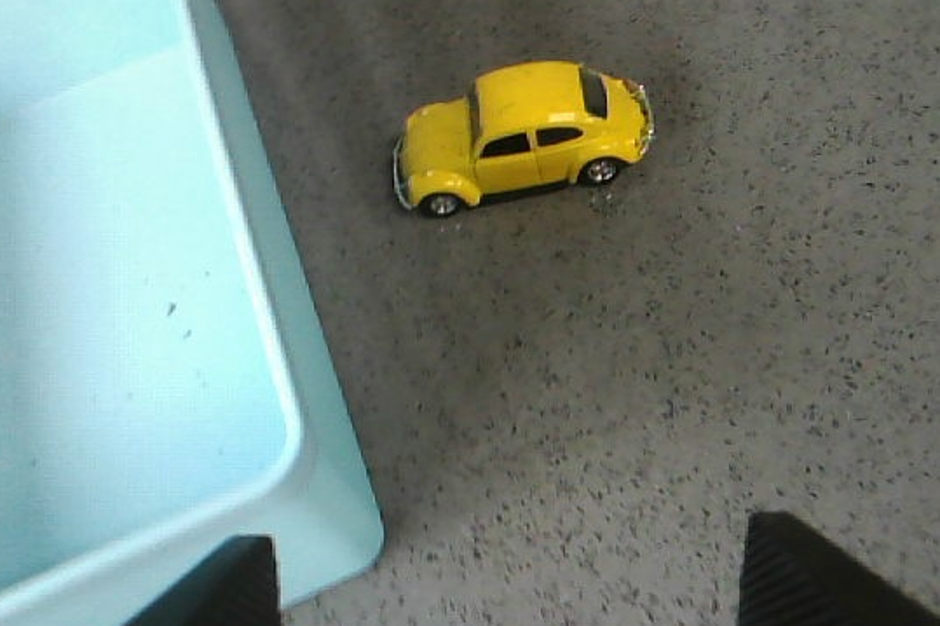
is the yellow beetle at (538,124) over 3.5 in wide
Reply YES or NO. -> NO
